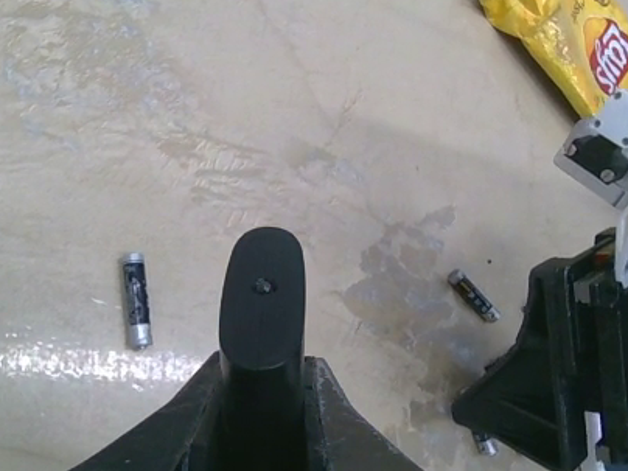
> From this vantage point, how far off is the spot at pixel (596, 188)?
26.9 cm
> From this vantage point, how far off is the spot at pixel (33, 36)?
28.8 cm
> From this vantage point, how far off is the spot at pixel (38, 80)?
28.2 cm
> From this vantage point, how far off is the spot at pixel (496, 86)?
47.1 cm
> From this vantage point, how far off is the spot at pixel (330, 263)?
34.1 cm
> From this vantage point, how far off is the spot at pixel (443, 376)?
36.0 cm
